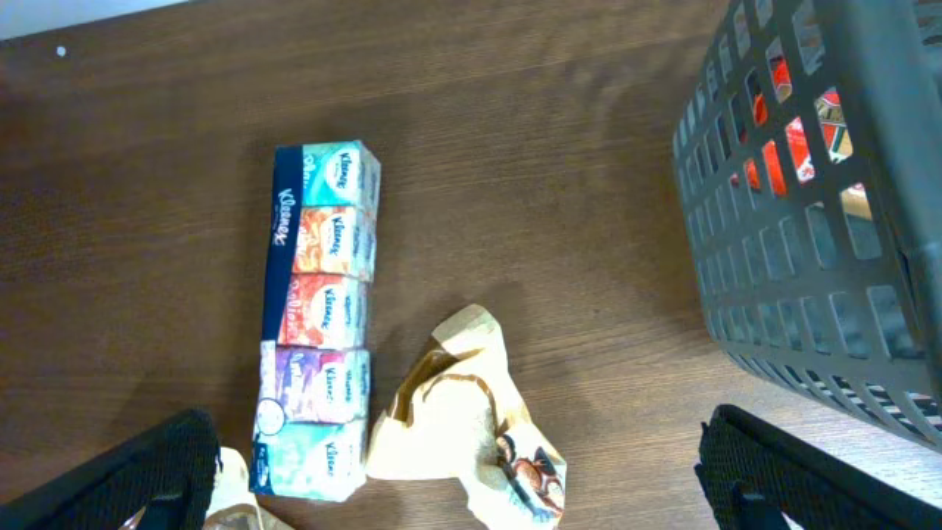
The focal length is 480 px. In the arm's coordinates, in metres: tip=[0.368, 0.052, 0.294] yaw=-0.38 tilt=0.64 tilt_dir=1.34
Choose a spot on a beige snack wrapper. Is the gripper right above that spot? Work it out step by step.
Beige snack wrapper: pixel (457, 432)
Going straight down, the gripper lands at: (510, 374)
Gap right in the picture ≈ -0.039 m
Gap up in the picture ≈ -0.042 m
Picture right, in the arm's axes = (cos(yaw), sin(yaw)) = (cos(-0.38), sin(-0.38)) = (0.929, -0.371)
Picture up, in the arm's axes = (-sin(yaw), cos(yaw)) = (0.371, 0.929)
Move = gap right * picture right + gap up * picture up = -0.039 * (0.929, -0.371) + (-0.042) * (0.371, 0.929) = (-0.052, -0.025) m
Target = tip + move = (0.368, 0.052) + (-0.052, -0.025) = (0.316, 0.027) m
Length of the move = sqrt((-0.052)^2 + (-0.025)^2) = 0.058 m
Lined up (within 0.02 m)? 0.058 >= 0.02, so no
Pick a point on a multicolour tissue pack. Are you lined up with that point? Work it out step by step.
Multicolour tissue pack: pixel (309, 439)
Going straight down, the gripper lands at: (510, 374)
Gap right in the picture ≈ -0.142 m
Gap up in the picture ≈ -0.046 m
Picture right, in the arm's axes = (cos(yaw), sin(yaw)) = (cos(-0.38), sin(-0.38)) = (0.929, -0.371)
Picture up, in the arm's axes = (-sin(yaw), cos(yaw)) = (0.371, 0.929)
Move = gap right * picture right + gap up * picture up = -0.142 * (0.929, -0.371) + (-0.046) * (0.371, 0.929) = (-0.149, 0.010) m
Target = tip + move = (0.368, 0.052) + (-0.149, 0.010) = (0.219, 0.062) m
Length of the move = sqrt((-0.149)^2 + 0.010^2) = 0.149 m
Lined up (within 0.02 m)? 0.149 >= 0.02, so no
